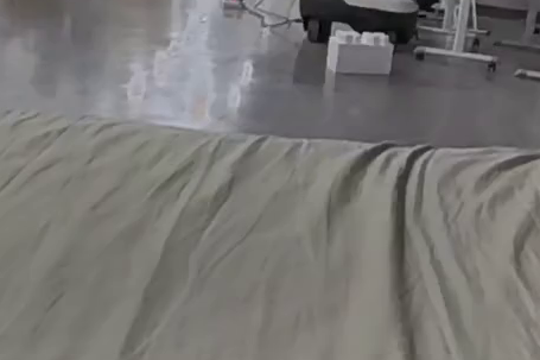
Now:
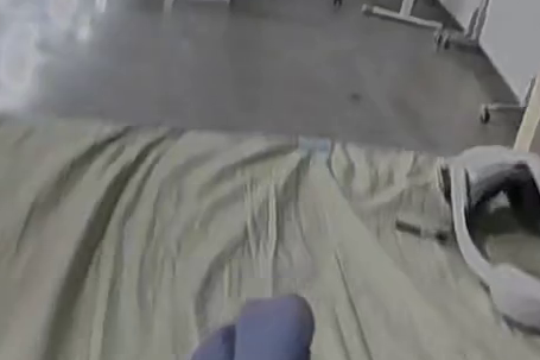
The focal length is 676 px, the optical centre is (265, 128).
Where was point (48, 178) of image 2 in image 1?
[332, 181]
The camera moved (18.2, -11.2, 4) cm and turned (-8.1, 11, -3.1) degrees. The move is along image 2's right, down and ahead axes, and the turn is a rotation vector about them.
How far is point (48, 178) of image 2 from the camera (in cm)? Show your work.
Same point in image 1: (332, 181)
Lens distortion: too large to triangulate
Estimated depth ≈ 77.7 cm
